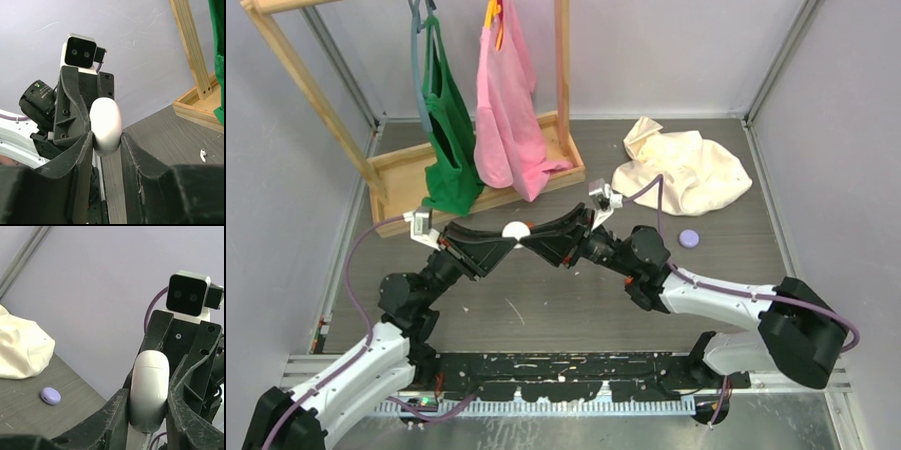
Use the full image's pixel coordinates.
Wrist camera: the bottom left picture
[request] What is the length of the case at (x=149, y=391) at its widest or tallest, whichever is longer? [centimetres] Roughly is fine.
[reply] close to 5 centimetres
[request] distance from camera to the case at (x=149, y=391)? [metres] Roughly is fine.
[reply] The case at (x=149, y=391) sits about 0.12 metres away.
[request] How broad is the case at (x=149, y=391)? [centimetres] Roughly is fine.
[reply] I'd put it at 2 centimetres.
